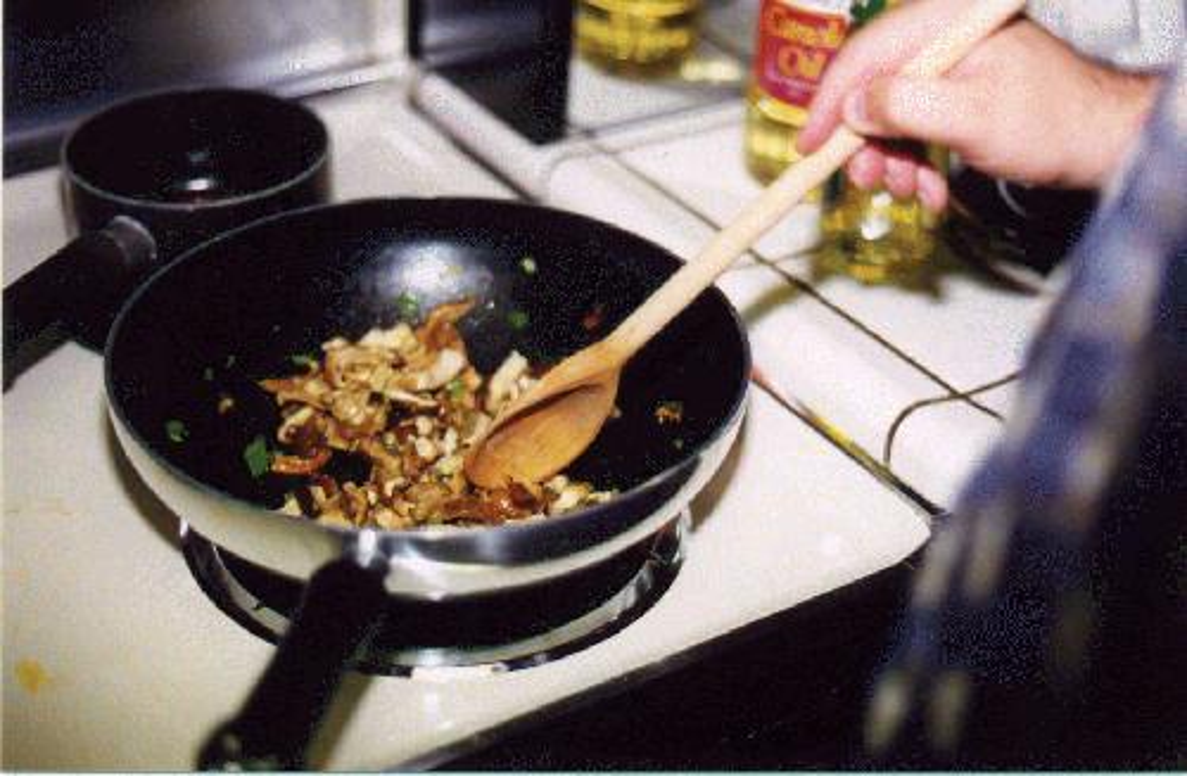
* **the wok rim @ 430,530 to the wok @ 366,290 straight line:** 27.3 centimeters
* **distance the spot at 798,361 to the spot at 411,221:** 21.9 centimeters
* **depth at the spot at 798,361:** 99.8 centimeters
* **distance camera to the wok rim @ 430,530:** 74.9 centimeters
